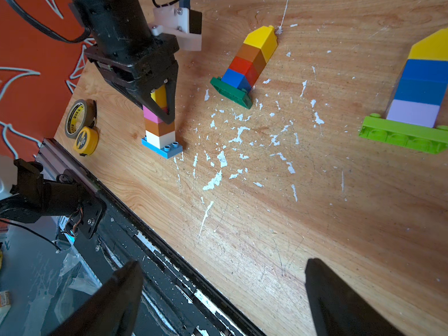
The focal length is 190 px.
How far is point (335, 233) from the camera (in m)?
0.203
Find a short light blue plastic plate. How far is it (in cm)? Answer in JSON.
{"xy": [167, 150], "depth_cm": 30.5}
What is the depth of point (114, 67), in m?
0.216
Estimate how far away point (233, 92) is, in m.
0.264
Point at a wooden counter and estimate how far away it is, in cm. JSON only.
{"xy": [251, 230], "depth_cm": 24.4}
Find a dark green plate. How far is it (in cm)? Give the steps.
Pixel: (230, 92)
Opposite edges: (210, 80), (252, 103)
Span in the image = sqrt((252 - 210)^2 + (103 - 80)^2) = 48 px
True span: about 6.9 cm
Depth = focal length * true span / span in the image = 190 * 6.9 / 48 = 27.3 cm
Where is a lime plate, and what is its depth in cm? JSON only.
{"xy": [409, 135], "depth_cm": 17.6}
